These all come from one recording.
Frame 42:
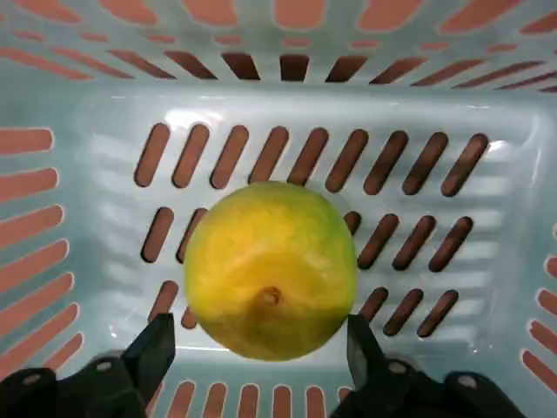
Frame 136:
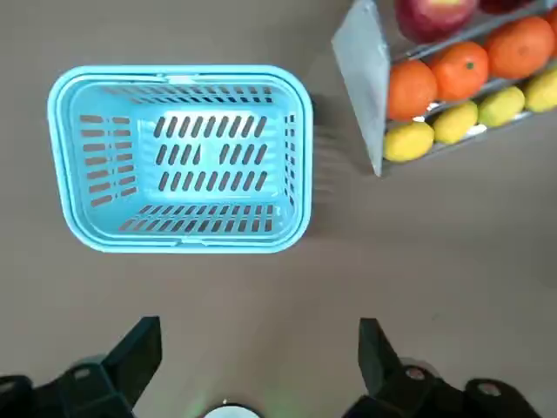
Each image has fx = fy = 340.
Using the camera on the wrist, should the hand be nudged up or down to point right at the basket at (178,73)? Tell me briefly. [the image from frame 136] Up in the wrist-cam view.
